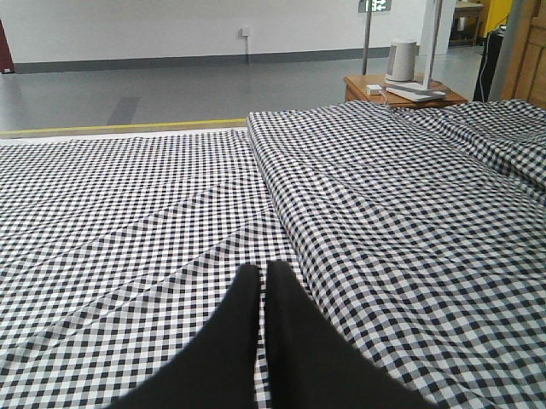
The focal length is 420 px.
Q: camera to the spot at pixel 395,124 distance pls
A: I'd say 121.0cm.
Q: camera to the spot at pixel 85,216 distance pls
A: I'd say 100.1cm.
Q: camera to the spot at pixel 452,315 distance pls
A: I'd say 57.9cm.
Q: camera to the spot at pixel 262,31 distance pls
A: I'd say 450.7cm.
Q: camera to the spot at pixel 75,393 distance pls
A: I'd say 58.6cm.
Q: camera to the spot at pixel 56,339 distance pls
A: I'd say 66.6cm.
